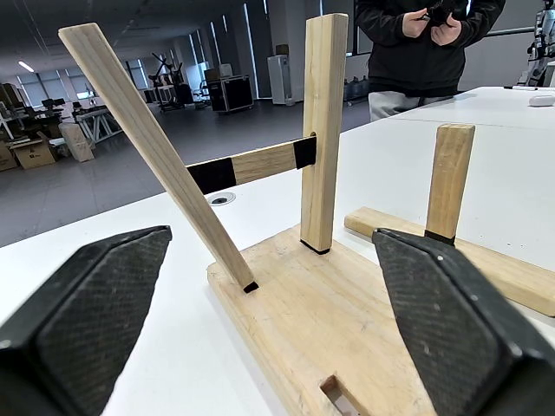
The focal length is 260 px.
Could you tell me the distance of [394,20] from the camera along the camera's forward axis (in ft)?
3.042

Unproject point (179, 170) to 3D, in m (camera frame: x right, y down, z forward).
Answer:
(-0.068, -0.036, 0.180)

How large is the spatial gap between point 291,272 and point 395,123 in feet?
2.531

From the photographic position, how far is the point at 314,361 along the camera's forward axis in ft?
0.591

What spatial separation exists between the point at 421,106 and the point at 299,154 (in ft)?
3.478

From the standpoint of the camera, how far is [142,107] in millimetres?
161

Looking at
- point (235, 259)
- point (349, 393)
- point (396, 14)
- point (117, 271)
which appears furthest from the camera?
point (396, 14)

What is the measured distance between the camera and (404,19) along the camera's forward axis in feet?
2.971

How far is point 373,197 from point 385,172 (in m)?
0.109

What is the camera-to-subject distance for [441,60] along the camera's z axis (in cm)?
95.7

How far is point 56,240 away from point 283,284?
400 mm

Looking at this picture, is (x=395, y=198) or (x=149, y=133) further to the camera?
(x=395, y=198)

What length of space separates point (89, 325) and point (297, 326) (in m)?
0.169

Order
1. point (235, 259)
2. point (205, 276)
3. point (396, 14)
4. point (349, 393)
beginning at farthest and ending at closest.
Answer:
point (396, 14) → point (205, 276) → point (235, 259) → point (349, 393)

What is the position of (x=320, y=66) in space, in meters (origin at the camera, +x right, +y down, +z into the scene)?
(0.037, -0.135, 0.228)

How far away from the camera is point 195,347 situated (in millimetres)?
230

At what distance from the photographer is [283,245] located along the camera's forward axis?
0.988 ft

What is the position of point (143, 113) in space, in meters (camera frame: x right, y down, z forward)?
(-0.082, -0.067, 0.162)

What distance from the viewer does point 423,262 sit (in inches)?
2.62

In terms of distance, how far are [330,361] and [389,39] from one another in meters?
1.163

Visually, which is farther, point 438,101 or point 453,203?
point 438,101

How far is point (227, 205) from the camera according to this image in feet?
1.523

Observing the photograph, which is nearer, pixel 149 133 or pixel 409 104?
pixel 149 133
